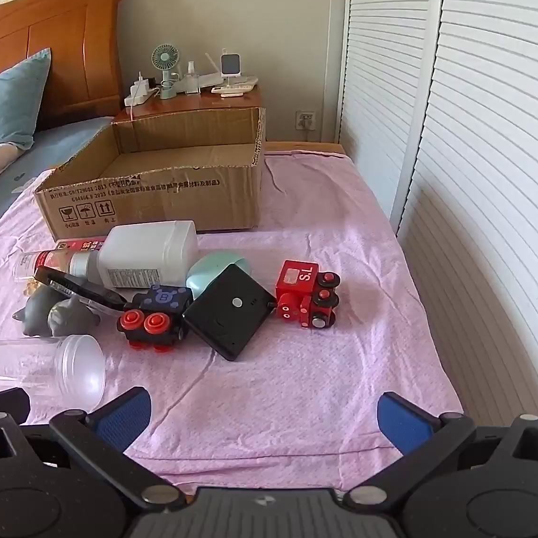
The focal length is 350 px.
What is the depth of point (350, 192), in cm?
42.6
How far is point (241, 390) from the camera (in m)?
0.241
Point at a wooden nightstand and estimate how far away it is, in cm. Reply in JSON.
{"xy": [181, 103], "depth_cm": 97.6}
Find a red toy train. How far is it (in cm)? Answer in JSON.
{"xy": [307, 297], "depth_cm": 27.0}
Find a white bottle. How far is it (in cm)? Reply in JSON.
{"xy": [139, 256], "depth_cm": 28.8}
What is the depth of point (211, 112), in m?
0.478
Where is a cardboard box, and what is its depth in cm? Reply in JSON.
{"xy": [99, 196], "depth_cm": 32.4}
